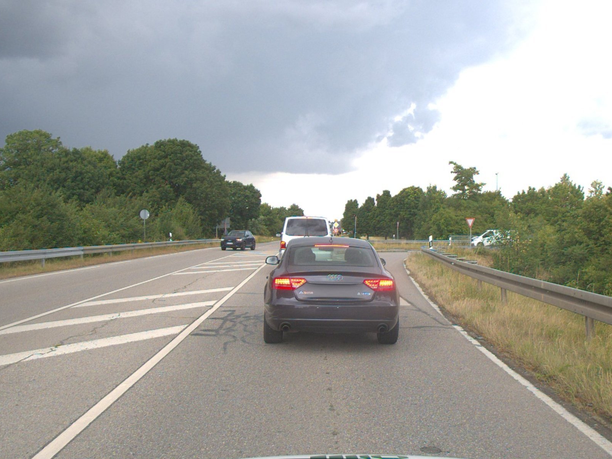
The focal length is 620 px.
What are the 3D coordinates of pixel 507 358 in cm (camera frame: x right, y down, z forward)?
(243, 148, 736)

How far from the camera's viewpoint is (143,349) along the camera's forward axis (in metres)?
7.95

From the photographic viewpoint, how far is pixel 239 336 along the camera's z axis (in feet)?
29.0

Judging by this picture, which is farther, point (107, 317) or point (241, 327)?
point (107, 317)

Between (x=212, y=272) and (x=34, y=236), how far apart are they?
28.0 feet

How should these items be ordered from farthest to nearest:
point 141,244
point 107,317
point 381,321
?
point 141,244 > point 107,317 > point 381,321

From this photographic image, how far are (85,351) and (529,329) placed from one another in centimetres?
589

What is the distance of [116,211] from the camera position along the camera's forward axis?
1532 inches

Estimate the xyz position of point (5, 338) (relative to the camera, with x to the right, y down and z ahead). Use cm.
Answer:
(-413, 143, 864)

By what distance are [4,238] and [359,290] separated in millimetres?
20875

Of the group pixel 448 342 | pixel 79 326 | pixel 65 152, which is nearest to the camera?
pixel 448 342

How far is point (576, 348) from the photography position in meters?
6.69

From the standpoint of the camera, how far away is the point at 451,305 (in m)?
12.0

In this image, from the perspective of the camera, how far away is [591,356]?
6269 millimetres

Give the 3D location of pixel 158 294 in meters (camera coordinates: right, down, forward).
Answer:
(-3.44, 1.44, 14.58)

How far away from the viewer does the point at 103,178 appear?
67308mm

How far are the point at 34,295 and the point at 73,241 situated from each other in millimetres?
15755

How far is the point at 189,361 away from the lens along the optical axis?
726 cm

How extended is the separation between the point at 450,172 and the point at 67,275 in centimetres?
6395

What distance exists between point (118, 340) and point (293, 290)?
108 inches

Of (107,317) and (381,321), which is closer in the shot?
(381,321)

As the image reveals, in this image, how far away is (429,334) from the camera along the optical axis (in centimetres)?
909

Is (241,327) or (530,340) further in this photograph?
(241,327)
